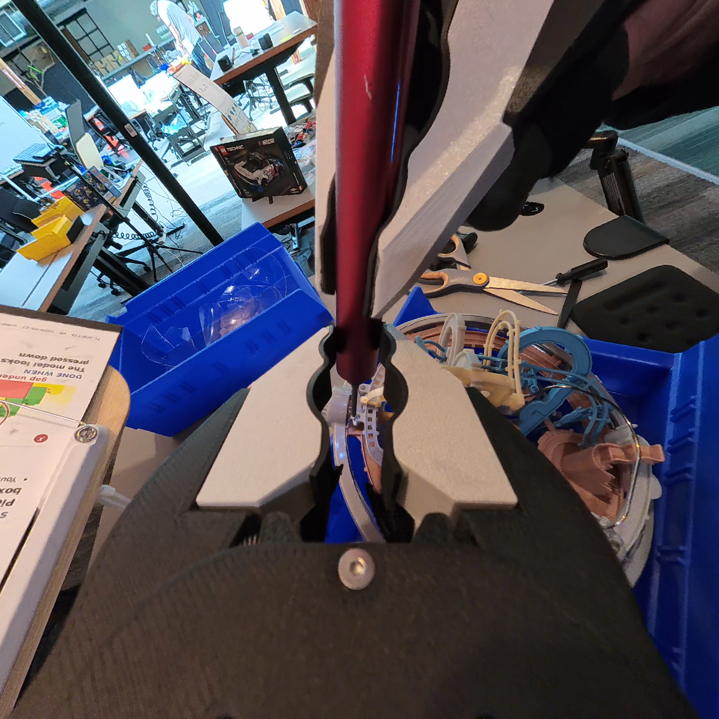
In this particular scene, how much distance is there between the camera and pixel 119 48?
449.1 cm

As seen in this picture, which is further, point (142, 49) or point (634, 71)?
point (142, 49)

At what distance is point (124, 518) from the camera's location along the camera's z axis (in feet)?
0.197

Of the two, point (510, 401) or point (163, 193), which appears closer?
point (510, 401)

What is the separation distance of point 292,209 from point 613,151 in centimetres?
128.2

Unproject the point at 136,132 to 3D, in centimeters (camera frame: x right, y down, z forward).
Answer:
(-72.5, -73.7, 97.9)

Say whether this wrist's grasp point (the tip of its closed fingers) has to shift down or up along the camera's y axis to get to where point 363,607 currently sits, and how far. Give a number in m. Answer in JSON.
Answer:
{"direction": "down", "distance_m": 0.052}

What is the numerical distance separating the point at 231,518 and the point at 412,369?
0.067 meters

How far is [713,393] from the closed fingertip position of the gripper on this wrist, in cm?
21.2

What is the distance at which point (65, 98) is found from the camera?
13.769 ft

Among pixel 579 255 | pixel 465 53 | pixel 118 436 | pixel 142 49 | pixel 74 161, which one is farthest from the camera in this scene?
pixel 142 49

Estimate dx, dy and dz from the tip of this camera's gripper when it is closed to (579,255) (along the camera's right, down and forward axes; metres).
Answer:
(0.270, -0.112, 0.218)

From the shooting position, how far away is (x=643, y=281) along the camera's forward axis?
0.302 meters

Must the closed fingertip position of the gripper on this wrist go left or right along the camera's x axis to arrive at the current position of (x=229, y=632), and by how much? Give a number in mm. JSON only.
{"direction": "left", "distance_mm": 18}

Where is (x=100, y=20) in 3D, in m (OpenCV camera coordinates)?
(-3.721, -4.879, 4.335)

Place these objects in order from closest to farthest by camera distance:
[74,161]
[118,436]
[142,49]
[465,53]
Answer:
[465,53]
[118,436]
[74,161]
[142,49]

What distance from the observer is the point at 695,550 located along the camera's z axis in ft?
0.499

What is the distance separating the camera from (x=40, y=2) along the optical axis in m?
4.078

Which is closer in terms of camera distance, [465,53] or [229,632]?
[229,632]

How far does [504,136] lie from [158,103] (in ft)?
20.336

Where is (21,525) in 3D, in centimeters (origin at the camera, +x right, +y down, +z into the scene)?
(-19.4, 9.6, 17.3)

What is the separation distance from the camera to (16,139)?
4.101 metres

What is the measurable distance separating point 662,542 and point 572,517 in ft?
0.629

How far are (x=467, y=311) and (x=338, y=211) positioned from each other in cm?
31.4

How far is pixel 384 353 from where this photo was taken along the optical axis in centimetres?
12.2

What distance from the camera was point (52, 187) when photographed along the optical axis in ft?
15.574

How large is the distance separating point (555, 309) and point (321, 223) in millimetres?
330
